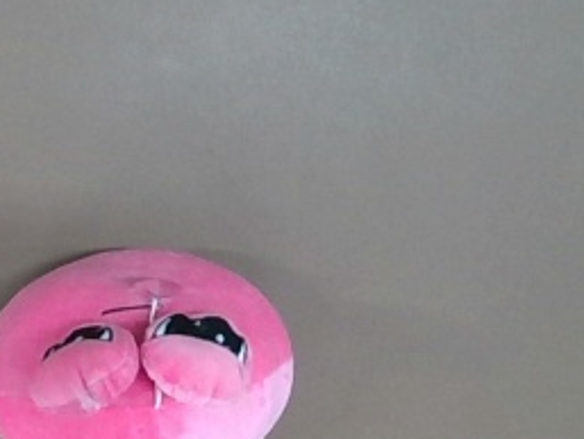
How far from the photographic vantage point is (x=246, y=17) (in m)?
0.58

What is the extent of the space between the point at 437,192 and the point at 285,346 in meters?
0.16

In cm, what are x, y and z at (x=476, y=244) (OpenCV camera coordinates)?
(12.2, 1.8, 63.1)

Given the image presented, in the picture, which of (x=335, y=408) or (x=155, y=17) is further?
(x=335, y=408)

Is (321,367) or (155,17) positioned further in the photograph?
(321,367)

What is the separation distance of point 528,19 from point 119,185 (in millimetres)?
288

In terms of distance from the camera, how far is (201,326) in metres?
0.45

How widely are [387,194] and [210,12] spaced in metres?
0.17

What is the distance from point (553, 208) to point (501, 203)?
36 mm

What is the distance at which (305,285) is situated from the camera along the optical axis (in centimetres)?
61.4

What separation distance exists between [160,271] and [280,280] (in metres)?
0.12

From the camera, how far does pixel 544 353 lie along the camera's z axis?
65.0 cm

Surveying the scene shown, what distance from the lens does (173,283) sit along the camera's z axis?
0.50 metres

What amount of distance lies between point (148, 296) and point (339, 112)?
0.645ft

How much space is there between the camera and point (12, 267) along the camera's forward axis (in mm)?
575

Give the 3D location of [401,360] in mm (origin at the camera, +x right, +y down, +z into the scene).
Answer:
(73, 98, 633)

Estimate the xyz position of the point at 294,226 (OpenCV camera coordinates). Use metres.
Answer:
(0.000, 0.005, 0.606)

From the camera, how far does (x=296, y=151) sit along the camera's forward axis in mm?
600

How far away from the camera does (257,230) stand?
0.60 m

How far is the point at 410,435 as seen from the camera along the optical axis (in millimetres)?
642
